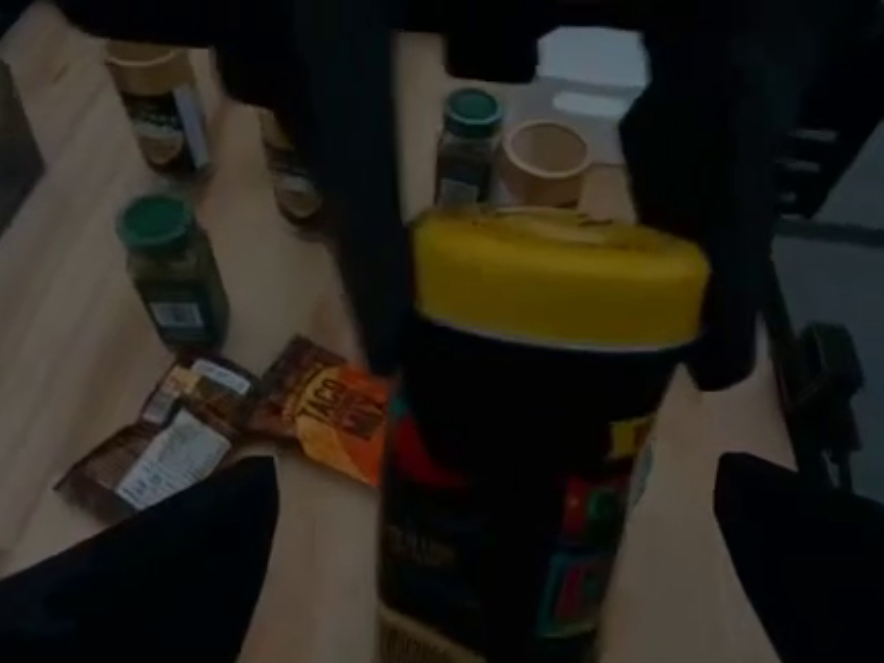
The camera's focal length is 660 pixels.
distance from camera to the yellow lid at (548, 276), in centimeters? 8.9 centimeters
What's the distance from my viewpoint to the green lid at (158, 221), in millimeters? 382 millimeters
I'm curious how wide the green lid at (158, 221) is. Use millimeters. 43 millimeters
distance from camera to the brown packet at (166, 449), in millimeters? 402 millimeters
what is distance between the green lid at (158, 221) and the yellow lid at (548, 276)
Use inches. 13.9 inches
